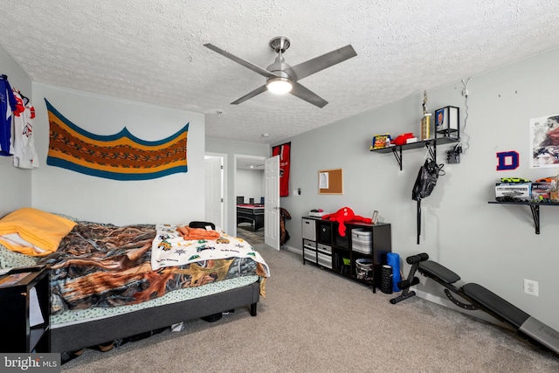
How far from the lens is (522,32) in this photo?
5.86 feet

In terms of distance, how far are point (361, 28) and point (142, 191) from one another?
10.5 ft

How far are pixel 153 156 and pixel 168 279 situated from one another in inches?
81.2

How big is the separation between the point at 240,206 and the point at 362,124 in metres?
5.53

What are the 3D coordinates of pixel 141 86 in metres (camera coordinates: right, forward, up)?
(-1.57, 2.75, 1.15)

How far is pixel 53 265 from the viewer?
1.69 metres

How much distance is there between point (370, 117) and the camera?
11.5 feet

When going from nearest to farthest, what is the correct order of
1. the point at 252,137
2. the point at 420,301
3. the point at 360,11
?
1. the point at 360,11
2. the point at 420,301
3. the point at 252,137

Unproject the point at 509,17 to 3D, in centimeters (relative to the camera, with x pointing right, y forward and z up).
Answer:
(156, 163, 114)

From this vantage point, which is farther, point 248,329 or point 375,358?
point 248,329

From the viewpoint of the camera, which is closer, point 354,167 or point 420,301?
point 420,301

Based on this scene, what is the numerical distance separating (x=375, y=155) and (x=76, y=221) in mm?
3869

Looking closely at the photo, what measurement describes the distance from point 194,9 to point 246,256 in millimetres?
1983

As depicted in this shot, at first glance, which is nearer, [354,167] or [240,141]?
[354,167]

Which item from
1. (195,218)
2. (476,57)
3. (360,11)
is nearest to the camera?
(360,11)

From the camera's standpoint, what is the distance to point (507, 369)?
1.68 m

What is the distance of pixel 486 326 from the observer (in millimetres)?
2223

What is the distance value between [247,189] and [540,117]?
8.62m

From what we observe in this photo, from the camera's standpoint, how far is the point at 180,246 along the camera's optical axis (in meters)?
2.23

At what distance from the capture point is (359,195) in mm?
3695

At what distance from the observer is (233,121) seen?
4078 mm

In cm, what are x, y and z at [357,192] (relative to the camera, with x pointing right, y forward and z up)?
(121, 372, -9)

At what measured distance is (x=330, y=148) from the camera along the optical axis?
13.9 feet
